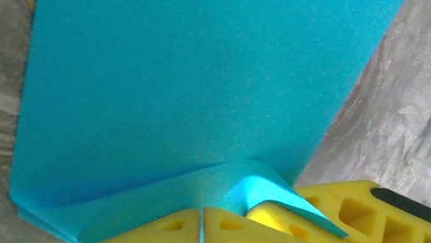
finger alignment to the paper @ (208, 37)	Right: 1 mm / up: 54 mm.
